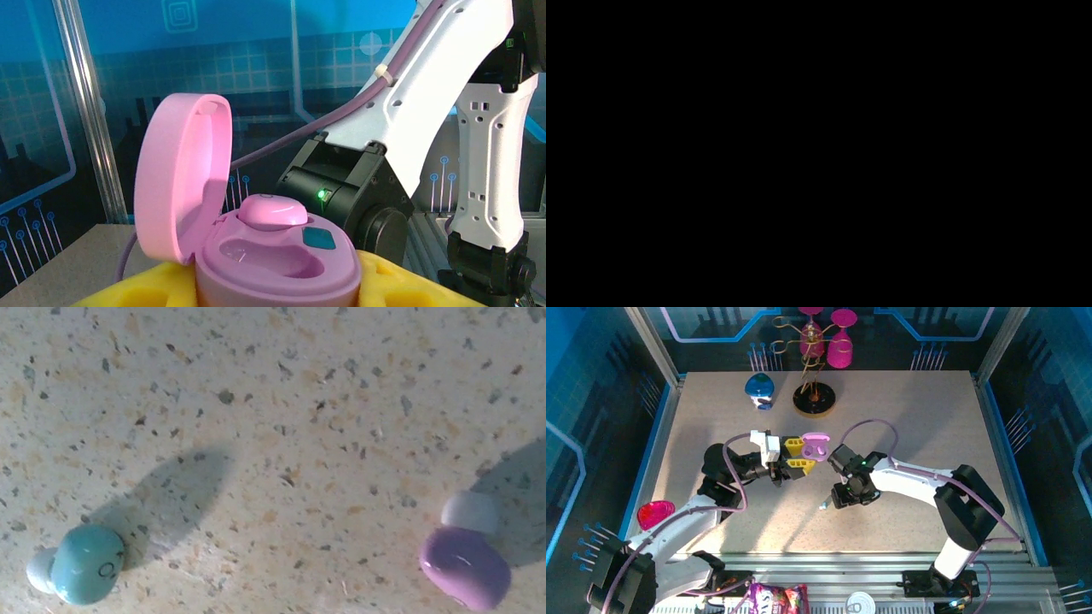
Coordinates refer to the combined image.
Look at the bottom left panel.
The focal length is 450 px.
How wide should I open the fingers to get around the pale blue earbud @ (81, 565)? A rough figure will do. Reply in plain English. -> Probably around 17 millimeters.
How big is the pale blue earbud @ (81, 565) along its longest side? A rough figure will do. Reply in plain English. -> 24 millimeters.
